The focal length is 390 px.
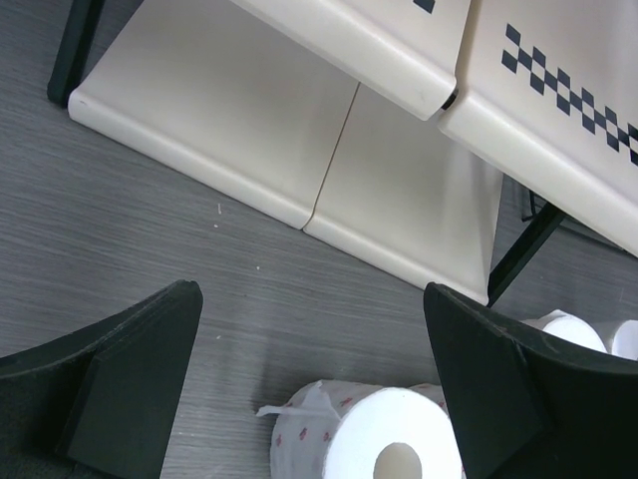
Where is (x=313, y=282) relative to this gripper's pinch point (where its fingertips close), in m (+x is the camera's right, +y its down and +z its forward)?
(-0.003, 0.023, 0.243)

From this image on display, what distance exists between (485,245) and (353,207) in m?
0.181

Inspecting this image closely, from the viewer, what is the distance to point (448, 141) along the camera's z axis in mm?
490

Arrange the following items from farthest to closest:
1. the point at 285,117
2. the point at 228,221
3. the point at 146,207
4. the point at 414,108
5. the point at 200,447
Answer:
1. the point at 285,117
2. the point at 228,221
3. the point at 146,207
4. the point at 200,447
5. the point at 414,108

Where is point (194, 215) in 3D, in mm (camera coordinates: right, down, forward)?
(-116, -25, 361)

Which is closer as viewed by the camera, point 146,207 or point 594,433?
point 594,433

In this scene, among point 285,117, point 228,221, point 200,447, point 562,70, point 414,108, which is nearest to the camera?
point 414,108

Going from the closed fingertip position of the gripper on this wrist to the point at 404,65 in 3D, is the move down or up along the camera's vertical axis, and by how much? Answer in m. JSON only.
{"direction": "up", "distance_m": 0.106}

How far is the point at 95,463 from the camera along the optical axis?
80 mm

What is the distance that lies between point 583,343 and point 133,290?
0.422 m

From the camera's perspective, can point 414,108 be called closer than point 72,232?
Yes

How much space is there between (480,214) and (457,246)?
0.210ft

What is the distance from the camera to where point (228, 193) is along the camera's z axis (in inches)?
14.64

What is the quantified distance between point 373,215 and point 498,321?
1.041 ft

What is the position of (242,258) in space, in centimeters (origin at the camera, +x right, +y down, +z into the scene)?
(-7.3, 1.6, 36.9)

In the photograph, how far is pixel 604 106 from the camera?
26.8 cm

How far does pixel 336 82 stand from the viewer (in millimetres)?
441

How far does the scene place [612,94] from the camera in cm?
27.8

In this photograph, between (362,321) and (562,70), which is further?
(362,321)

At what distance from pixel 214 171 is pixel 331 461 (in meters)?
0.254

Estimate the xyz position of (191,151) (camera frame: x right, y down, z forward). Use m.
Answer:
(-0.115, -0.081, 0.350)

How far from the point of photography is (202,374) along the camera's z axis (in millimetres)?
328

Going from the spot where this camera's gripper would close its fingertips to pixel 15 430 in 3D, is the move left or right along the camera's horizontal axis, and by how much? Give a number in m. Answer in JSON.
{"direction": "left", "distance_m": 0.043}

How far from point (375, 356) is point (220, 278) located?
0.570ft

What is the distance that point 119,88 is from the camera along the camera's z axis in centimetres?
33.7

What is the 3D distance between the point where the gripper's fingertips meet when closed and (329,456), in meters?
0.146

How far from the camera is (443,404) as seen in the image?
333mm
